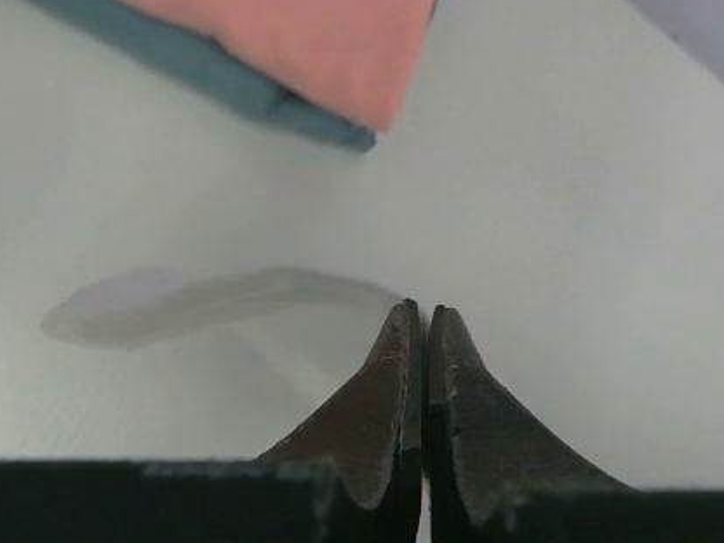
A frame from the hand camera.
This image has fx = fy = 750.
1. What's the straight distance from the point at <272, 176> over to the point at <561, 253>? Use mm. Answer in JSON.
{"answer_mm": 200}
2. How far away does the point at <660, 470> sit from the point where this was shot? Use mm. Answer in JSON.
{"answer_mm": 491}
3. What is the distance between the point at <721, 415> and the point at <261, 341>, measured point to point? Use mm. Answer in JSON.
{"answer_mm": 341}
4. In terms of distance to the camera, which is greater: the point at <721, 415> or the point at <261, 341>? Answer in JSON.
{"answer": "point at <721, 415>"}
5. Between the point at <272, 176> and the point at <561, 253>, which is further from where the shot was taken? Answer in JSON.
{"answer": "point at <561, 253>"}
